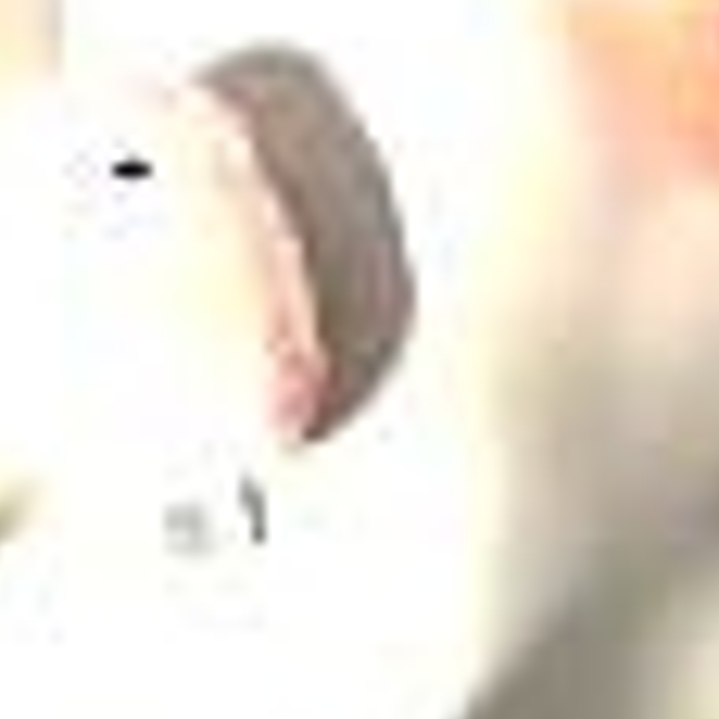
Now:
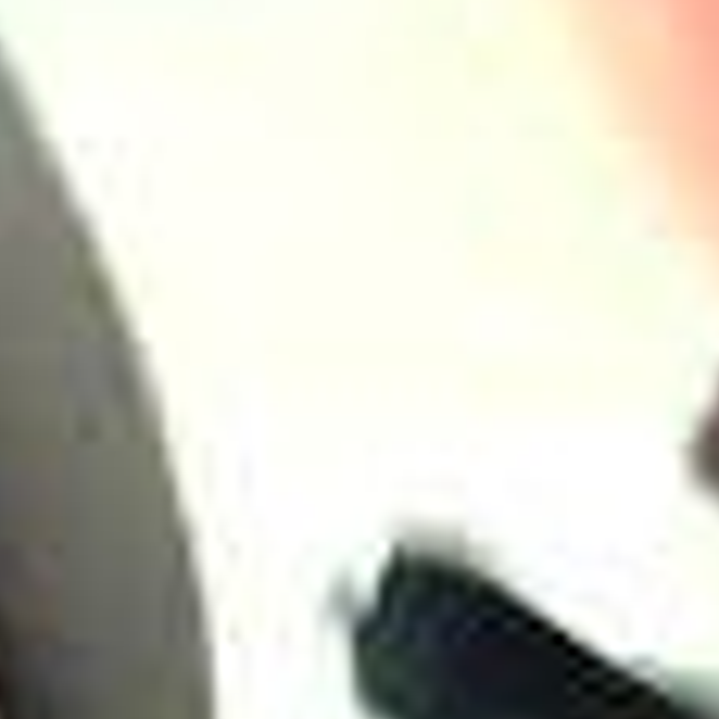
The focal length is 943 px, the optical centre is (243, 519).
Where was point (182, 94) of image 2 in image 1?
[418, 90]
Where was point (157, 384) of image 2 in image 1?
[399, 191]
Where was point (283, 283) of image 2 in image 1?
[455, 151]
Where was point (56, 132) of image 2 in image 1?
[359, 103]
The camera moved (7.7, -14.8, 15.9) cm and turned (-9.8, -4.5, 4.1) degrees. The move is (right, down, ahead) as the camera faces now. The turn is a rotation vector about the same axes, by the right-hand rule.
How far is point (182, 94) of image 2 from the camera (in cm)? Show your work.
In image 1: (418, 90)
Lens distortion: too large to triangulate
Depth ≈ 10.8 cm
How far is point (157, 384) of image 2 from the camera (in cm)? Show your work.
In image 1: (399, 191)
Lens distortion: too large to triangulate
Depth ≈ 11.9 cm
